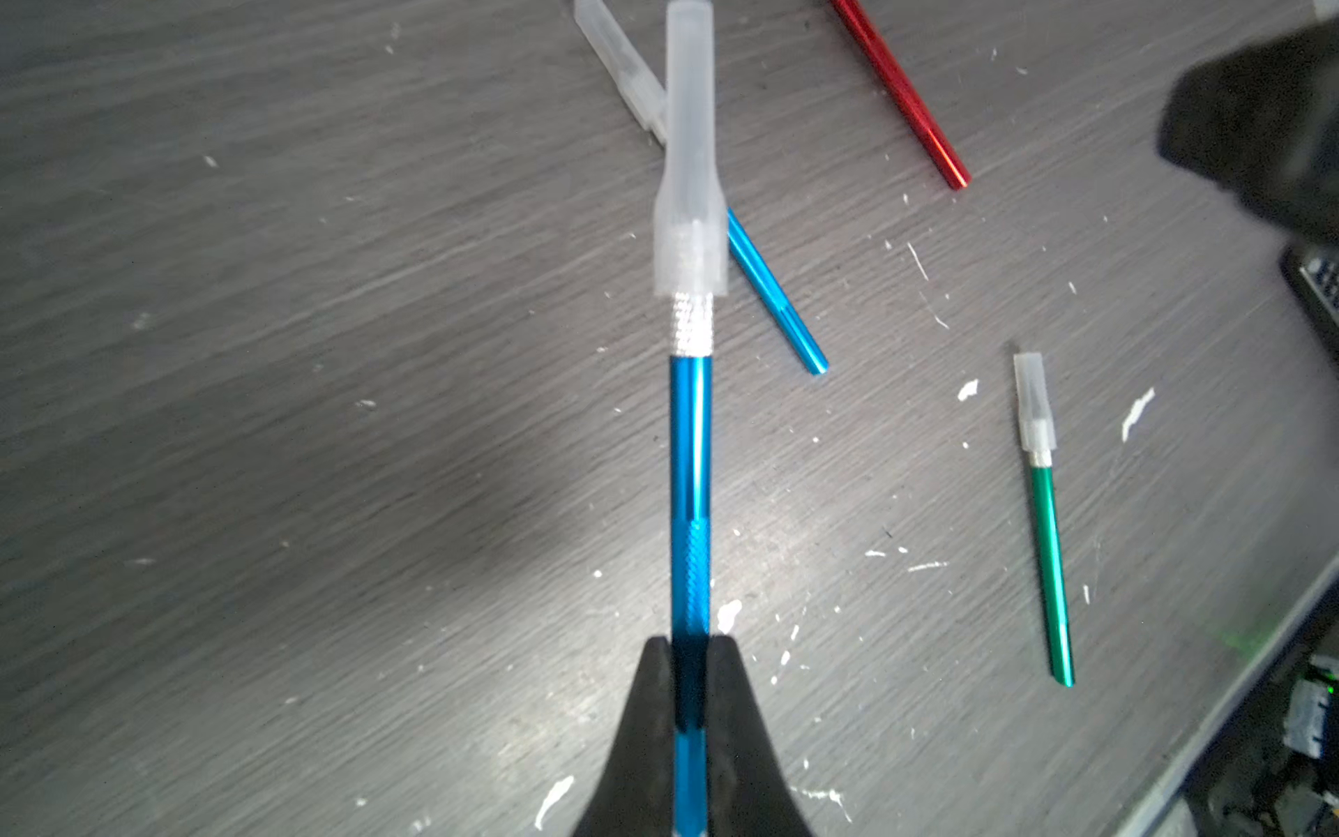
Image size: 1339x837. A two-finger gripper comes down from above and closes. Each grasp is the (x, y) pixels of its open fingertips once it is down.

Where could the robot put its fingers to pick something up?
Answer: [[1018, 525], [1061, 513]]

